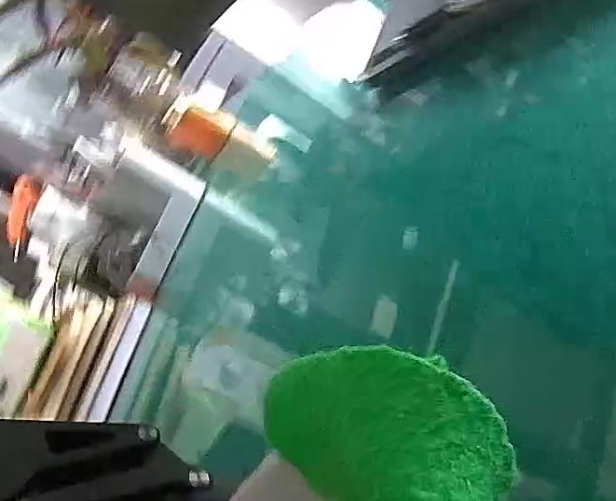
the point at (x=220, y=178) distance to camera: 65.3 cm
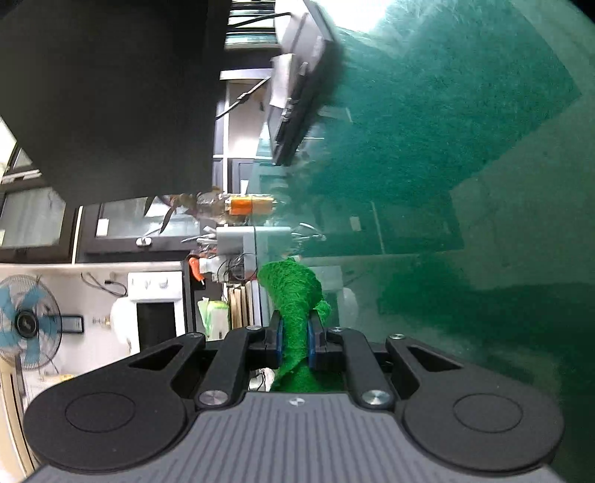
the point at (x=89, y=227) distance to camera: 110.1 cm
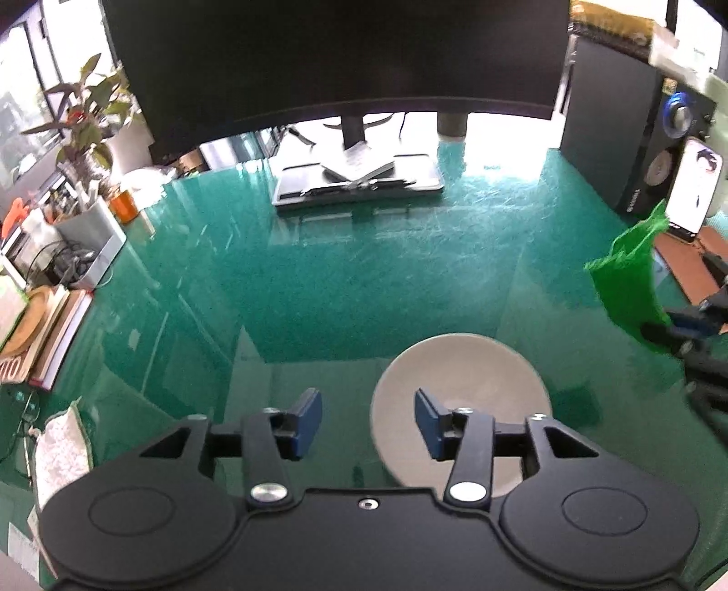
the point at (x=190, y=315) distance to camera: 31.7 cm
